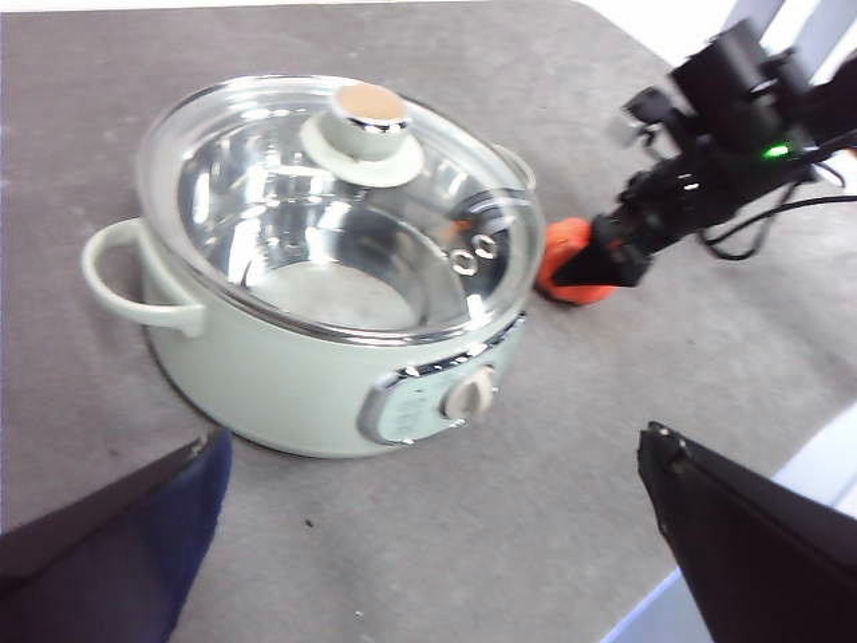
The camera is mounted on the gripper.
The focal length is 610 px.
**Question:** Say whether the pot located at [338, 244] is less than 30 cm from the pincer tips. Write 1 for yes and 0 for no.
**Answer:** 0

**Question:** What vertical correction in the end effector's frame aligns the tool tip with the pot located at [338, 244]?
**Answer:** down: 4.2 cm

